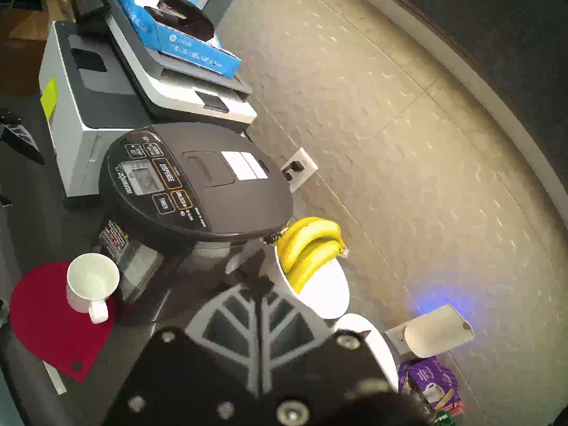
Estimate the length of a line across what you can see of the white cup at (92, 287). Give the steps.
Actual span ≈ 7.2 cm
Opposite edges: (66, 279), (111, 293)
Apparent span = √((111 − 66)² + (293 − 279)²) = 47 px
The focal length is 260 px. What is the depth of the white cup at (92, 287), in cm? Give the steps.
Depth = focal length × actual span ÷ apparent span = 260 × 7.2 ÷ 47 = 39.8 cm
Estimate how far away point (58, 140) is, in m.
0.478
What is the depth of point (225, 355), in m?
0.070
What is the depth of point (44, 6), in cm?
133.3
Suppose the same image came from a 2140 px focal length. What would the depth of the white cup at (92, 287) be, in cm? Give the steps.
Depth = focal length × actual span ÷ apparent span = 2140 × 7.2 ÷ 47 = 327.8 cm
